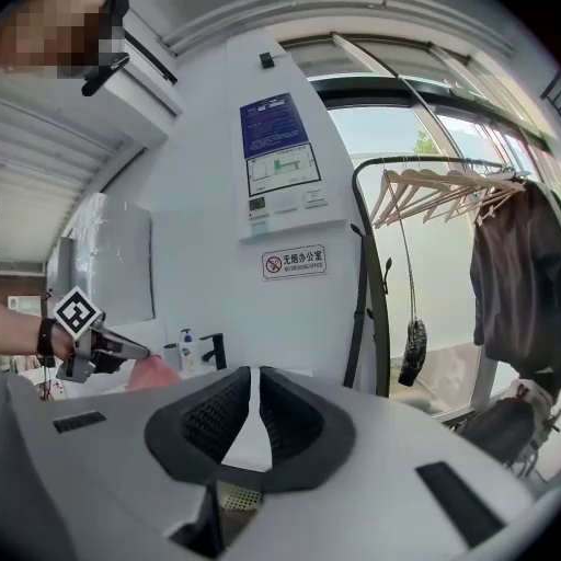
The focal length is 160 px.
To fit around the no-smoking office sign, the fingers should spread 10.9 centimetres.
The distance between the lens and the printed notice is 61.7 centimetres.
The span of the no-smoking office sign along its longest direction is 25.5 centimetres.
